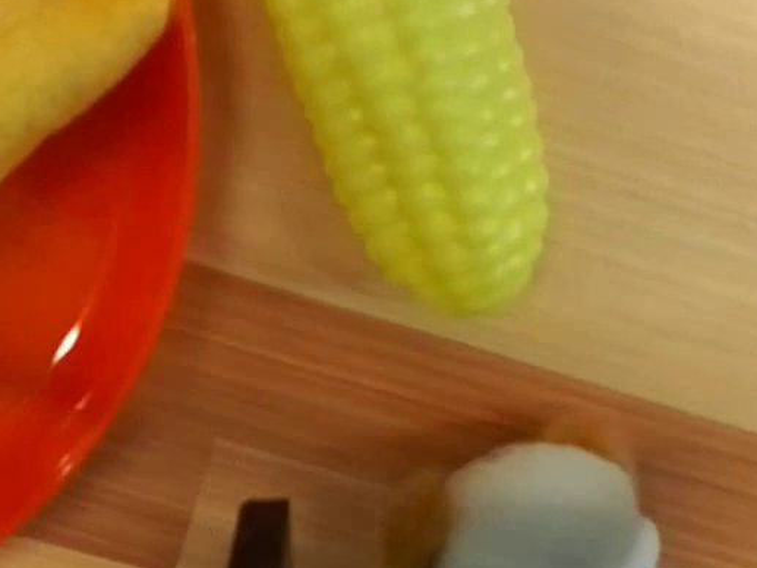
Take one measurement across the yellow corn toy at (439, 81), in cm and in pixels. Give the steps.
Actual size ≈ 3.2 cm
Endpoints: (307, 121), (523, 56)
Size in pixels = √((523 - 307)² + (121 - 56)²) = 226 px
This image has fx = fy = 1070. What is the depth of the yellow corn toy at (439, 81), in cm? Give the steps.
Depth = focal length × actual size / size in pixels = 1070 × 3.2 / 226 = 15.2 cm
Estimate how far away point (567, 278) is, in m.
0.186
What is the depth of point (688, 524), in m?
0.204
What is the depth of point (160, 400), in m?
0.194
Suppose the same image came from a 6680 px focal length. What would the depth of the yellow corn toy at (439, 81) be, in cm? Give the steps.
Depth = focal length × actual size / size in pixels = 6680 × 3.2 / 226 = 94.6 cm
